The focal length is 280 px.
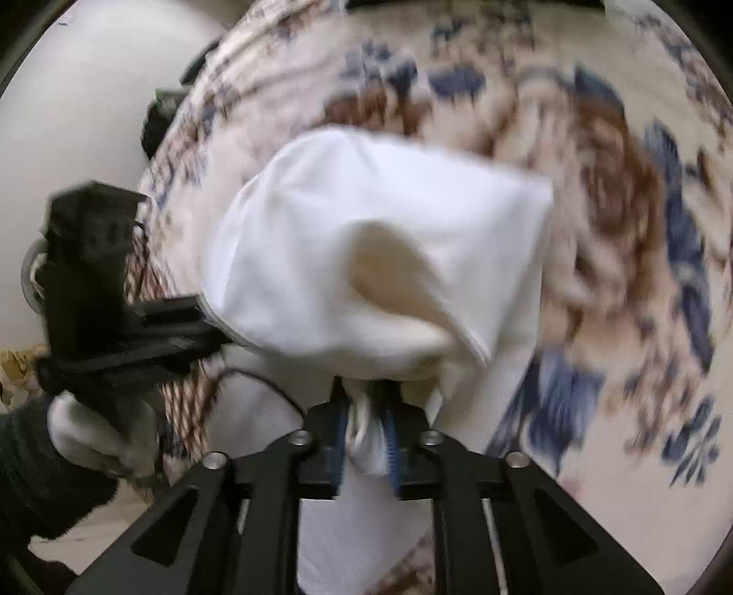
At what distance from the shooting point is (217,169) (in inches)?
11.95

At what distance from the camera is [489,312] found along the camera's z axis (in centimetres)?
8.6

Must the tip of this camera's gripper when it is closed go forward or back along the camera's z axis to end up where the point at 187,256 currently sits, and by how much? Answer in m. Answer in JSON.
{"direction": "forward", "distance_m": 0.191}

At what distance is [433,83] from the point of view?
5.07 inches

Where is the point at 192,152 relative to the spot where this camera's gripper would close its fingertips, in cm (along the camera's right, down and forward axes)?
(-30.7, -31.8, 23.9)

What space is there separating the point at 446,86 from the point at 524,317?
0.464 feet

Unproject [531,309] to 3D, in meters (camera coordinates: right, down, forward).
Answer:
(0.075, -0.001, 0.113)

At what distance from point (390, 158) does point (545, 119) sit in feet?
0.312

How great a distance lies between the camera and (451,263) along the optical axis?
0.266ft

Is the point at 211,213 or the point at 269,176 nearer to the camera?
the point at 269,176

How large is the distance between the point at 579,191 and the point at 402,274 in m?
0.103

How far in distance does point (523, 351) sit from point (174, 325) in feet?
0.582

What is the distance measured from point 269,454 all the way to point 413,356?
0.053 metres

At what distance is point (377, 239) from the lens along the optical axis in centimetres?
8.5

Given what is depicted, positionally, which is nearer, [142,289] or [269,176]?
[269,176]

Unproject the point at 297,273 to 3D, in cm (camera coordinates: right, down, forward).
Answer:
(-2.2, -1.3, 9.0)

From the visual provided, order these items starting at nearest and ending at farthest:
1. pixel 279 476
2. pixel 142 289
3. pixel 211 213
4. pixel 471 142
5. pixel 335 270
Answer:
1. pixel 279 476
2. pixel 335 270
3. pixel 471 142
4. pixel 211 213
5. pixel 142 289

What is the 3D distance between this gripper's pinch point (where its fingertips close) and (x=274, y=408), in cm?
9.4

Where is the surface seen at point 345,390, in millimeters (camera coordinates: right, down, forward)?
(-8, 31, 108)

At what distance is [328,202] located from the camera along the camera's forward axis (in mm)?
90

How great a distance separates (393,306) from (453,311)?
0.065 feet

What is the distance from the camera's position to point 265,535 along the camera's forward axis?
0.043m

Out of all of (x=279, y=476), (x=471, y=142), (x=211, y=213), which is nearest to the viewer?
(x=279, y=476)

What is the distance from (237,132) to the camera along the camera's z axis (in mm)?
289

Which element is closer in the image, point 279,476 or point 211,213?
point 279,476

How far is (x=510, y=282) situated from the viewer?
0.088m

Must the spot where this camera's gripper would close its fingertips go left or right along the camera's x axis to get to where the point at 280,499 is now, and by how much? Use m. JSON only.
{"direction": "left", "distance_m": 0.021}
